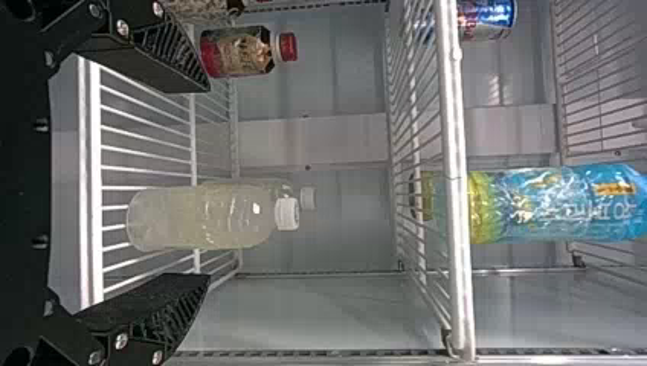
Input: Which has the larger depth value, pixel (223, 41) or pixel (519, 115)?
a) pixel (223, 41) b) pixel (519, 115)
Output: b
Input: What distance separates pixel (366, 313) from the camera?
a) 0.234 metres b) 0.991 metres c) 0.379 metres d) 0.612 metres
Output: c
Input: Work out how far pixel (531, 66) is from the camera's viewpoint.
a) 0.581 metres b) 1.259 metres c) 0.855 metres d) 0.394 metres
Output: a
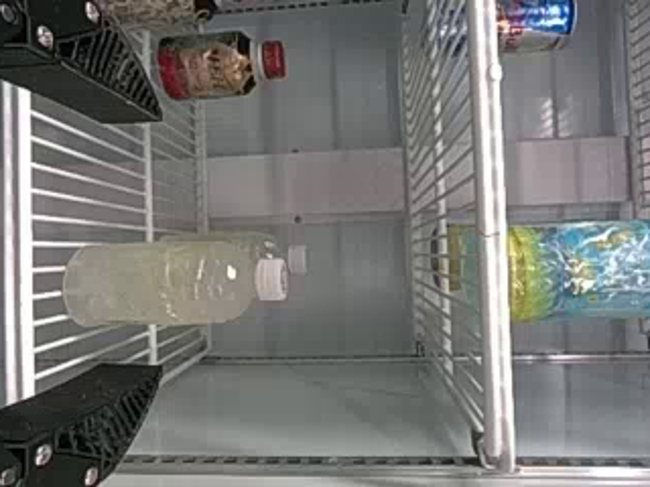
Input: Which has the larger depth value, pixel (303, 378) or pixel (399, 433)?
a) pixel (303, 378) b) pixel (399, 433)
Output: a
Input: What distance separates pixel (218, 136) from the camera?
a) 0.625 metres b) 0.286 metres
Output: a
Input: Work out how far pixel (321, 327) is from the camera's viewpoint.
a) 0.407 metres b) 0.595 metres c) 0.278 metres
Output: b
